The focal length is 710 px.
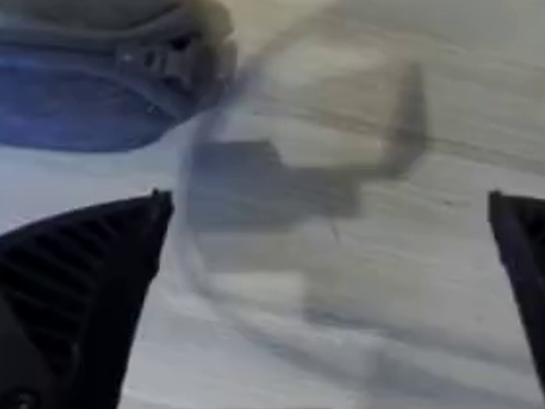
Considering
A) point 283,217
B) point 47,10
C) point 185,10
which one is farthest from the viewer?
point 283,217

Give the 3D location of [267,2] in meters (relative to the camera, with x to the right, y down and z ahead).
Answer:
(-0.002, -0.087, 0.301)

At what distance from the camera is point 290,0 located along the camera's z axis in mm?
300

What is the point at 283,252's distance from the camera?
325 millimetres

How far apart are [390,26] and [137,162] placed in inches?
4.98

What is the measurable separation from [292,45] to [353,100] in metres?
0.035

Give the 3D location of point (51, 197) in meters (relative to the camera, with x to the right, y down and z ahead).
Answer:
(-0.098, -0.004, 0.327)

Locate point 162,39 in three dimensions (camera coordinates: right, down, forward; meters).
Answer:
(-0.038, -0.057, 0.248)

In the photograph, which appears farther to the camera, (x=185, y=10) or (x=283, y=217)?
(x=283, y=217)

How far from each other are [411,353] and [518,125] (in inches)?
4.53

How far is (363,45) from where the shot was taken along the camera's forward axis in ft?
0.990

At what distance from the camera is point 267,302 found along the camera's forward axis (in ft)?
1.086

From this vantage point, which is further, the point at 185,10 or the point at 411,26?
the point at 411,26

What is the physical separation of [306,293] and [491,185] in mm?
96

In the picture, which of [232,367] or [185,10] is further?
[232,367]

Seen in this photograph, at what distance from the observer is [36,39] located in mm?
221

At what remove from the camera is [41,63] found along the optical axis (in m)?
0.226

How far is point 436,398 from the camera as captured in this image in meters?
0.335

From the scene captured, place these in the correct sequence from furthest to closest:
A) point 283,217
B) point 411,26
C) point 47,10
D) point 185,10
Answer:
point 283,217 > point 411,26 > point 185,10 > point 47,10

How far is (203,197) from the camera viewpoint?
322 millimetres

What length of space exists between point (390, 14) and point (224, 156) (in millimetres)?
95

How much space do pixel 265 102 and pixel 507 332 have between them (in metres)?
0.152

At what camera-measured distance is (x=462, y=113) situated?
0.305 metres
